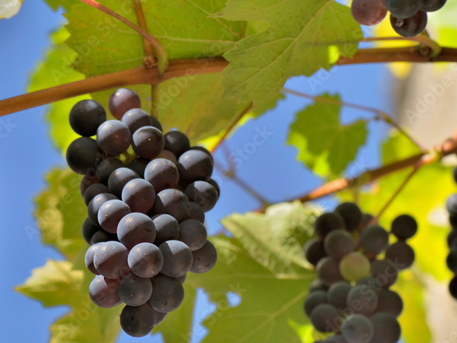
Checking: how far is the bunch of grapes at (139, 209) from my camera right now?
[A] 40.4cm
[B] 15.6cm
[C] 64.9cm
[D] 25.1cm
A
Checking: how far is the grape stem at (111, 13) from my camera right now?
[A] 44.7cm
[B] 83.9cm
A
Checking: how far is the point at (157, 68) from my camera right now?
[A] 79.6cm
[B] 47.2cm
B
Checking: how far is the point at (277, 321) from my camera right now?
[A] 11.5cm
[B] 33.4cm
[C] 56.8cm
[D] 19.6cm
C
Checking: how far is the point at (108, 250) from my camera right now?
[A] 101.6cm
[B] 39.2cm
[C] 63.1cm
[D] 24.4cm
B
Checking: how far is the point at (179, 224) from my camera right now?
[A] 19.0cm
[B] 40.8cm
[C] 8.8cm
B
